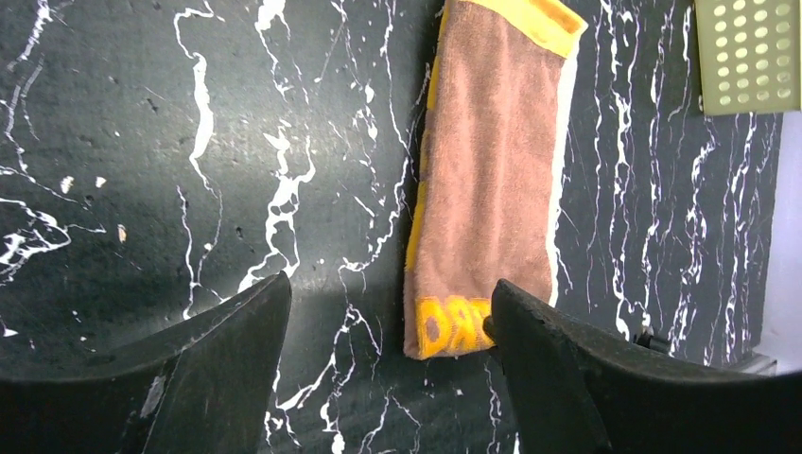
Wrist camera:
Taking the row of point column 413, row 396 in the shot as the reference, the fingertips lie above it.
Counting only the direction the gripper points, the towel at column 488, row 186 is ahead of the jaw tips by 11.6 centimetres.
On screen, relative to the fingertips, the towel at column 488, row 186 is higher.
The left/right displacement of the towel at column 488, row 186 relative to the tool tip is 6.4 centimetres to the right.
